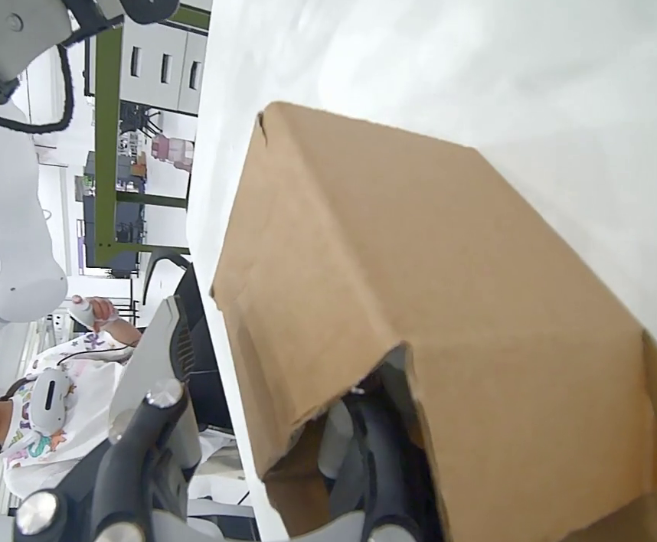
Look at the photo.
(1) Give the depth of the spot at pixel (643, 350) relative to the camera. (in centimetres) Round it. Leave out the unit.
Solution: 9
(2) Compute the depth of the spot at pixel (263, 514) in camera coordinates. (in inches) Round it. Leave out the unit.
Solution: 13
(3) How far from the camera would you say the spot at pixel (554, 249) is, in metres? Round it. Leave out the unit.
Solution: 0.11
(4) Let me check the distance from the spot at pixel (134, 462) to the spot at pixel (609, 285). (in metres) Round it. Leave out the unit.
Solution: 0.12
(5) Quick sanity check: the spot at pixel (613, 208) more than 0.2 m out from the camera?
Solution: no
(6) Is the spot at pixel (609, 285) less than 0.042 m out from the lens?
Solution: no
